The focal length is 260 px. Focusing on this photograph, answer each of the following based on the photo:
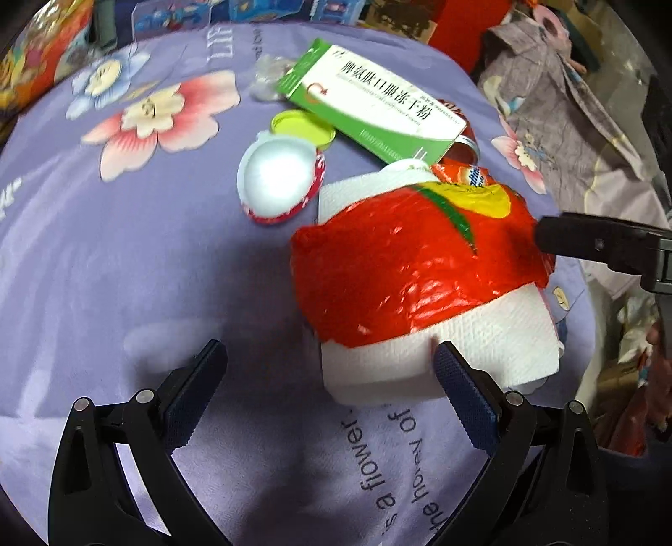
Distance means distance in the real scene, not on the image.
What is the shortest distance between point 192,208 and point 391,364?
0.15 m

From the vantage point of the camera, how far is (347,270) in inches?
4.52

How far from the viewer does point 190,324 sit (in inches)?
4.86

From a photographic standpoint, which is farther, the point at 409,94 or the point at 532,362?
the point at 409,94

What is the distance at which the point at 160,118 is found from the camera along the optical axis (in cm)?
17.0

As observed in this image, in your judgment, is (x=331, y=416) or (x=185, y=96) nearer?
(x=331, y=416)

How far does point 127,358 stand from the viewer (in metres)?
0.10

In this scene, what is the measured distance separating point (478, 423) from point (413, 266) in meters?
0.07

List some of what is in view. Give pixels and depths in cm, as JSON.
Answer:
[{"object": "white red-rimmed lid", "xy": [277, 181], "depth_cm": 15.4}, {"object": "purple flowered cloth", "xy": [126, 261], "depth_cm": 12.6}, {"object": "red snack bag", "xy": [412, 261], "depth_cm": 10.8}, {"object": "white paper towel", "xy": [483, 340], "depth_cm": 10.2}, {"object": "green-and-white medicine box", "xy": [378, 109], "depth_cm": 17.8}, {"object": "yellow-green lid", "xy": [303, 128], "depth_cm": 20.4}]

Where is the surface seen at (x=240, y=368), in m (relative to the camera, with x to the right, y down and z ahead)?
(-0.045, 0.049, 0.122)

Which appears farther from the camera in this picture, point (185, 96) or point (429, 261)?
point (185, 96)

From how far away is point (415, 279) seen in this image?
0.10m

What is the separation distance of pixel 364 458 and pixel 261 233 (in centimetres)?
14.7

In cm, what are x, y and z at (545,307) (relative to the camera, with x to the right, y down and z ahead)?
(12.3, 2.0, 10.7)

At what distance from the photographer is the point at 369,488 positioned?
107mm

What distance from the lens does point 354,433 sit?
0.396 ft

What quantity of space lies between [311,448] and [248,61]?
408mm

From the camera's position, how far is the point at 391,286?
0.11 meters
